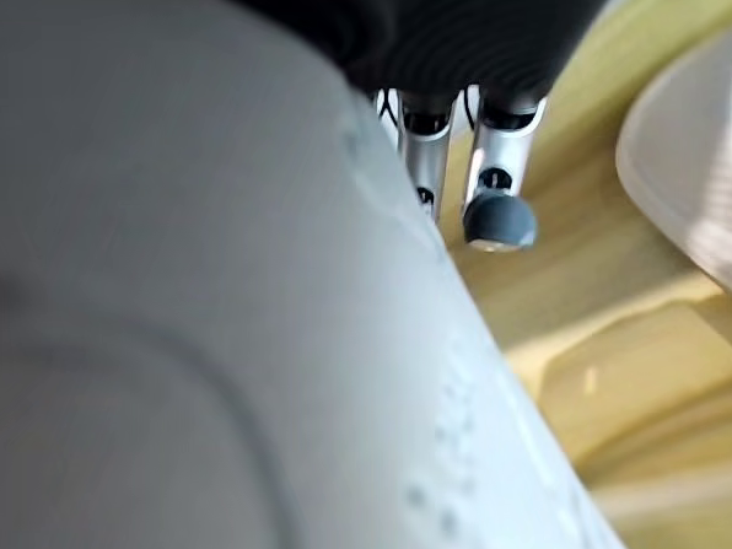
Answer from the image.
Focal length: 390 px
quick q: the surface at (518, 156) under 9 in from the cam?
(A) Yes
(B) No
A
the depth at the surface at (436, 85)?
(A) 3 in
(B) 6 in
A
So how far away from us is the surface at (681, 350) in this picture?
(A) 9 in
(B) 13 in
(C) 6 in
C
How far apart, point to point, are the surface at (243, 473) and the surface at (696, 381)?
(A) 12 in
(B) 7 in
B
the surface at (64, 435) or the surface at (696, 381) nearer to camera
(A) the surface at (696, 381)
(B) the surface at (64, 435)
B
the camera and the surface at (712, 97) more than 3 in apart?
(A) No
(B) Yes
B
